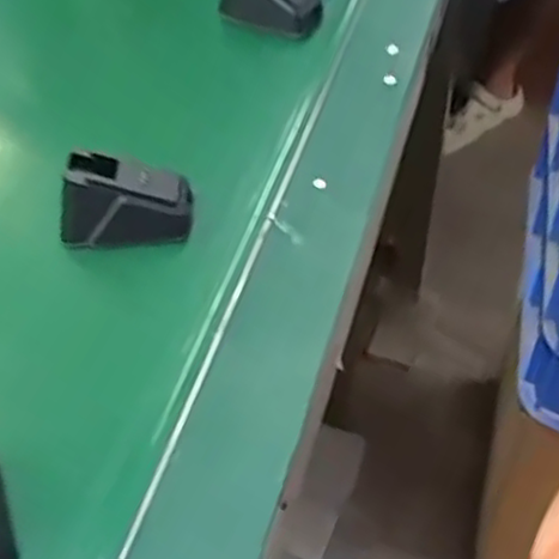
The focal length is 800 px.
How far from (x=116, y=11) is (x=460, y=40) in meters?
0.786

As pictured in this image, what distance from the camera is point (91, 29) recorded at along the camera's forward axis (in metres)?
1.225

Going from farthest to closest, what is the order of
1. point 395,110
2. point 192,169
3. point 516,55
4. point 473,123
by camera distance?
point 516,55, point 473,123, point 192,169, point 395,110

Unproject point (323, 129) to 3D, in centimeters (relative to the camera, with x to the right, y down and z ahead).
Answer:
(2.7, -8.9, 48.5)

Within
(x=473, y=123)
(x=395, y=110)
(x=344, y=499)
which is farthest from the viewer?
(x=473, y=123)

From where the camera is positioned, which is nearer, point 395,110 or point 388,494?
point 395,110

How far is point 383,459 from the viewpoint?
43.05 inches

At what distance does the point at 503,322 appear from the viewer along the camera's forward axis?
51.51 inches

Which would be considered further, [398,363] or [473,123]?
[473,123]

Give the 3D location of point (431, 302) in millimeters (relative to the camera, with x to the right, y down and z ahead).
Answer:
(248, 38, 1296)

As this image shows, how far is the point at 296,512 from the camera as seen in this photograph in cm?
103.0

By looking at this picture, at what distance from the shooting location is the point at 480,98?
154.5cm

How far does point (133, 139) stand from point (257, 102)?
0.212 meters

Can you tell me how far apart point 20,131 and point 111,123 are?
139 millimetres

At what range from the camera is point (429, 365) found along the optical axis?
1.260 meters

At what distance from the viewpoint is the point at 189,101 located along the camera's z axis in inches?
51.80

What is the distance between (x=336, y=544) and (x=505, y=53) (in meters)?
1.145

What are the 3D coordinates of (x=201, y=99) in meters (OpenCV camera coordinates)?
(-0.124, -0.287, 1.317)

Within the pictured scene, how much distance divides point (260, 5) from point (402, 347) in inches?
30.99

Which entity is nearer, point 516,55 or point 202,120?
point 202,120

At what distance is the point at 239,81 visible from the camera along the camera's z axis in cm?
129.8

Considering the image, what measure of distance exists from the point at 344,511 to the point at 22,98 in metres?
0.780

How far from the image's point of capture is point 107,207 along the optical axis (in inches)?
16.48
